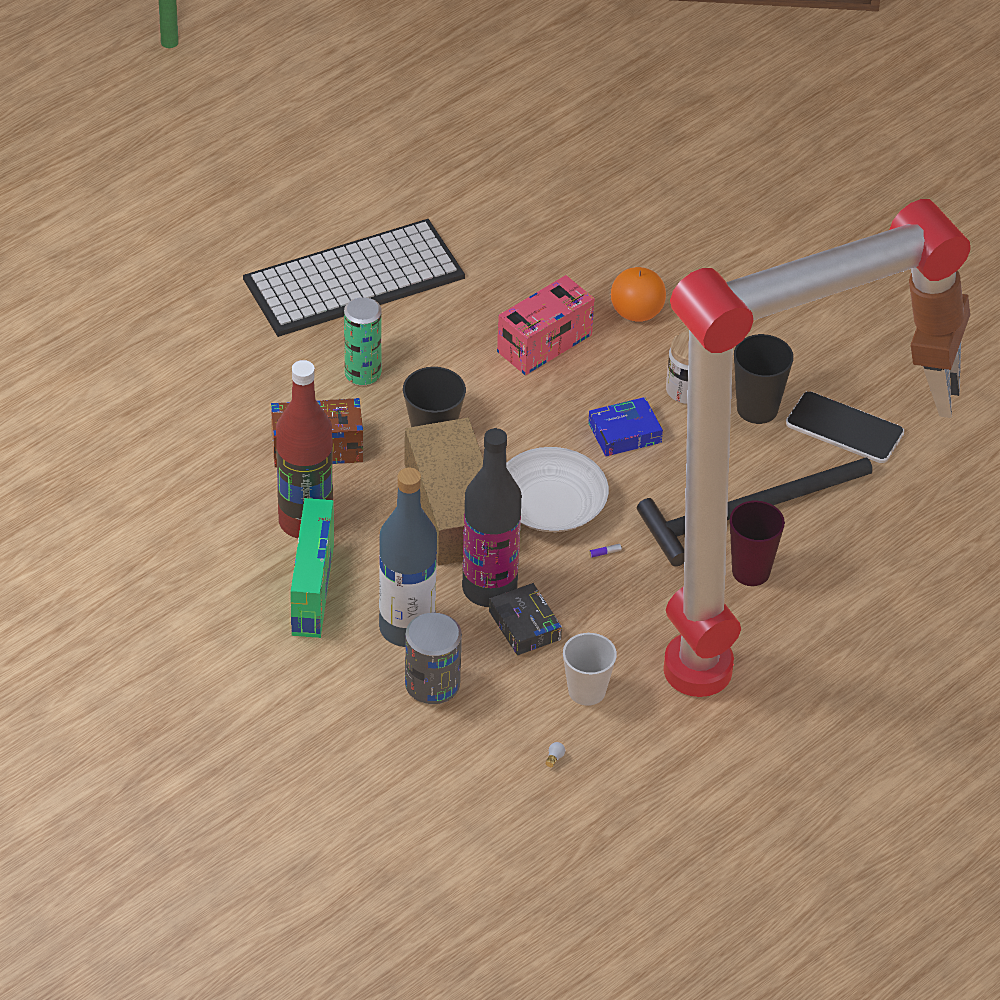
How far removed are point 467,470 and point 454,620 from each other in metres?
0.302

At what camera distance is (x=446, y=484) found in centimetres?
501.8

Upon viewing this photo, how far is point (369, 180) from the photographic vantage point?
5533 mm

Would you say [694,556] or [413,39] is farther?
[413,39]

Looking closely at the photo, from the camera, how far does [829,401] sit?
5.237m

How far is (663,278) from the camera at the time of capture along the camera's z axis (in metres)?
5.408

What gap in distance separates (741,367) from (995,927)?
0.933 metres

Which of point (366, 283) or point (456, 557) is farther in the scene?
point (366, 283)

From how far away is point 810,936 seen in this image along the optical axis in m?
4.617

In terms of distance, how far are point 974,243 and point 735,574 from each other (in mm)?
782

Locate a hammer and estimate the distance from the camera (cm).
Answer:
[770,495], 508.9 cm

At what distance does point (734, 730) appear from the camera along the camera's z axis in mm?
4837

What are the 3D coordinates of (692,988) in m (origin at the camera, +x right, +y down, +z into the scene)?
(0.241, 0.612, 4.559)

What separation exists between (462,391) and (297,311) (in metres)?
0.323

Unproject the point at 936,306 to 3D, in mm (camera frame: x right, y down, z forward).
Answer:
(549, -244, 4582)

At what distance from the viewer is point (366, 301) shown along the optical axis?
5.169 meters

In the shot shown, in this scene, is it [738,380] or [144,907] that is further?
[738,380]

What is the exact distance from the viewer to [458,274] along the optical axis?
538.2cm
